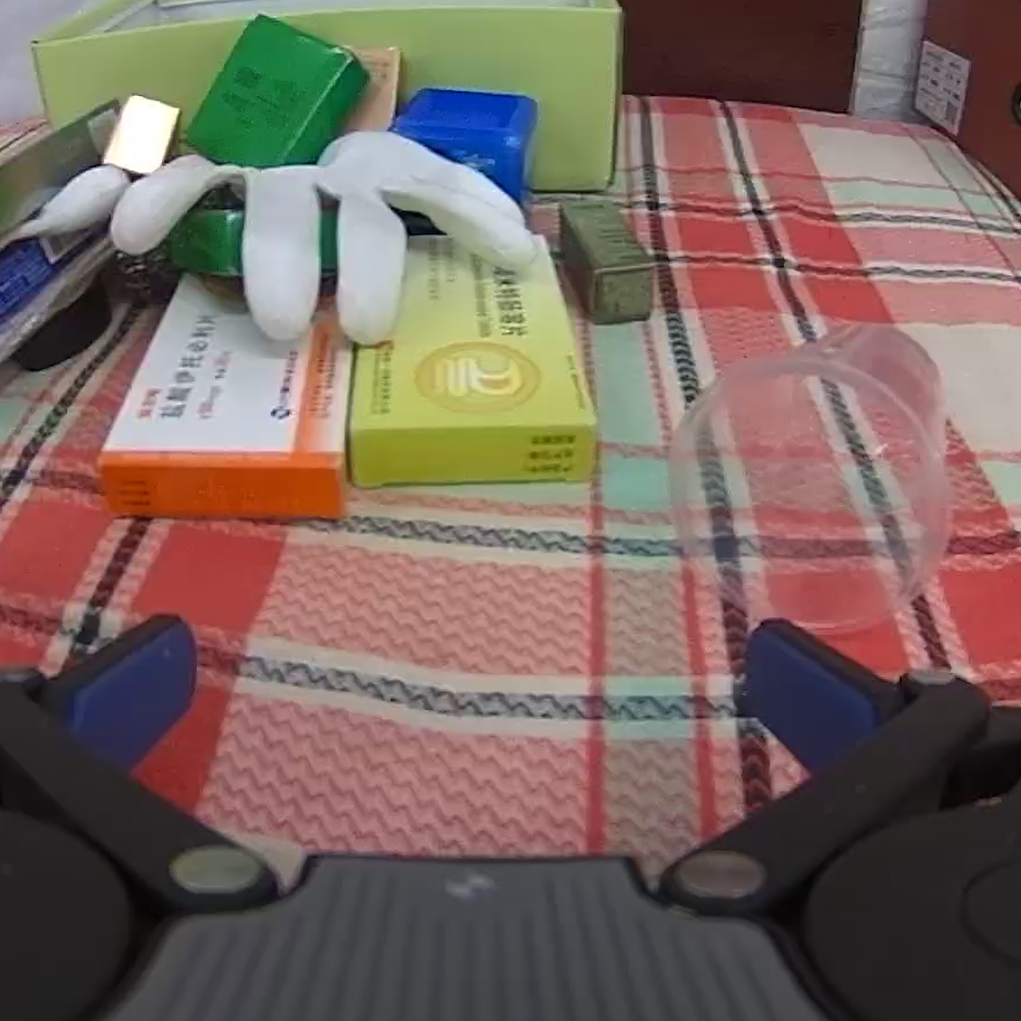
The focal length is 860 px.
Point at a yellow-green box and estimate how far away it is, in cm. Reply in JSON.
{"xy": [474, 392], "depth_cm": 23.9}
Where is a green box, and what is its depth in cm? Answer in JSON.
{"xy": [532, 27], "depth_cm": 34.1}
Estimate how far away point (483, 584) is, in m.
0.208
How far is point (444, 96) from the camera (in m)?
0.348
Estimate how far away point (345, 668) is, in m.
0.186
